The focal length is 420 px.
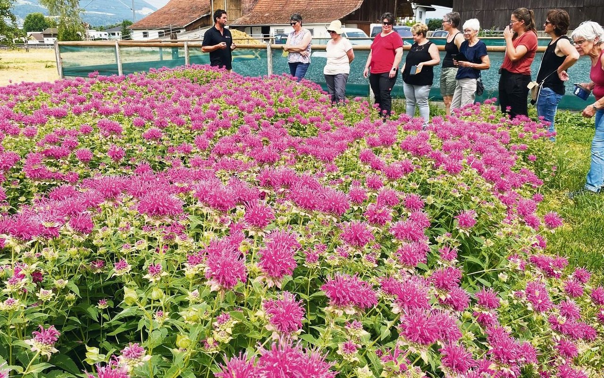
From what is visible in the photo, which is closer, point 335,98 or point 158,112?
point 158,112

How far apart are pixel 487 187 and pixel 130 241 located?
264 cm

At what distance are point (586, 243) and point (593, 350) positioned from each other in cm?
176

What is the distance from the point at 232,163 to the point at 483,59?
18.6ft

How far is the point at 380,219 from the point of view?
2344mm

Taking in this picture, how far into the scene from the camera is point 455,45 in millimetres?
7477

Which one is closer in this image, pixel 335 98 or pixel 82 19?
pixel 335 98

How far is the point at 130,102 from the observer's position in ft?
18.7

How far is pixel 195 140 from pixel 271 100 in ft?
9.65

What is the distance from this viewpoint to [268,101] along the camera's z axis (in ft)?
20.8

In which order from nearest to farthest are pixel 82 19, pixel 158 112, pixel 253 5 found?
pixel 158 112, pixel 253 5, pixel 82 19

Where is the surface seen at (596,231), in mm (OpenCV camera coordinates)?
(3117, 447, 4457)

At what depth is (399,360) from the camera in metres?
1.70

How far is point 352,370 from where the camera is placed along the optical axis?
5.73 feet

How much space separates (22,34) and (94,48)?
849 inches

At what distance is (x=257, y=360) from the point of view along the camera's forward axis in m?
1.60

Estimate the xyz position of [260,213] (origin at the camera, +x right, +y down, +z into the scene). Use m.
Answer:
(-0.19, 0.11, 1.94)

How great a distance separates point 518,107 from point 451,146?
3.73m

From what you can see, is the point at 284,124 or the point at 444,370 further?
the point at 284,124

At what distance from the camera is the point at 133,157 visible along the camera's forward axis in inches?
163

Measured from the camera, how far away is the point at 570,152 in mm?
7180

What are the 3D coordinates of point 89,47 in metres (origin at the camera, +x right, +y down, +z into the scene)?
(-7.20, -4.80, 14.31)

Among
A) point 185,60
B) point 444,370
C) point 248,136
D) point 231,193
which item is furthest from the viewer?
point 185,60
